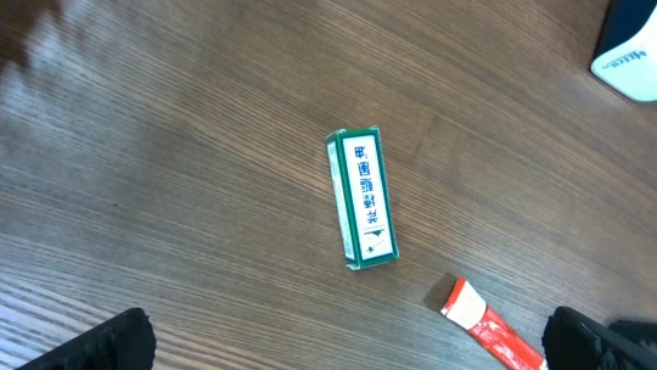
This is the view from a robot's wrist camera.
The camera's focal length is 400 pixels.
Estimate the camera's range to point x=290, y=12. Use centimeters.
29.1 centimeters or so.

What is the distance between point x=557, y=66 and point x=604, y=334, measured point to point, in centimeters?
It's about 35.8 centimeters.

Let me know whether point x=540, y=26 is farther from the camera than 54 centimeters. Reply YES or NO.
NO

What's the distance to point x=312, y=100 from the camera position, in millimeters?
Depth: 293 millimeters.

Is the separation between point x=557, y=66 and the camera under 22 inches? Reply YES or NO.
YES

